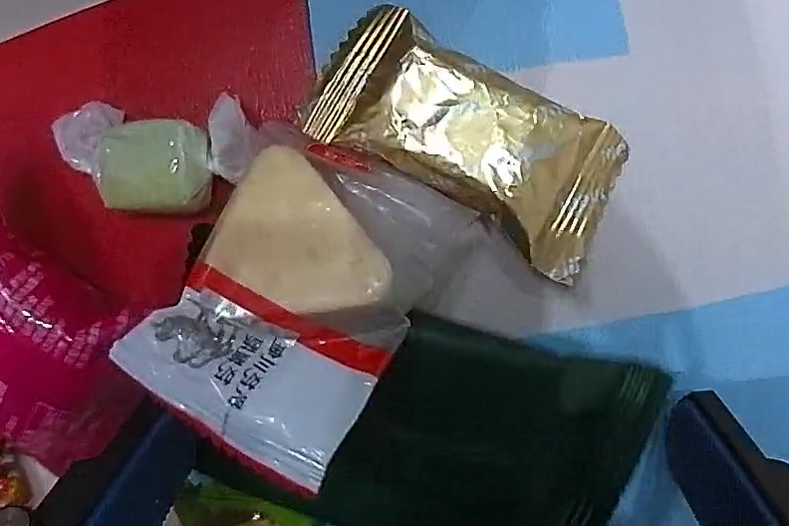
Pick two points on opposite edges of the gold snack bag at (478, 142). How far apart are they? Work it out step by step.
Real size ≈ 5.1 cm
Opposite edges: (332, 59), (601, 213)
Size in pixels = √((601 − 332)² + (213 − 59)²) = 310 px
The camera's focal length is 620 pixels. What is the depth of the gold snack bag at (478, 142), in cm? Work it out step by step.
Depth = focal length × real size ÷ size in pixels = 620 × 5.1 ÷ 310 = 10.2 cm
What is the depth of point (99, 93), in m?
0.109
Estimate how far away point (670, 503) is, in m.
0.103
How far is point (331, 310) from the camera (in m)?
0.094
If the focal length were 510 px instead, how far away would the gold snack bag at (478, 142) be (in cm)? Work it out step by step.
Depth = focal length × real size ÷ size in pixels = 510 × 5.1 ÷ 310 = 8.4 cm
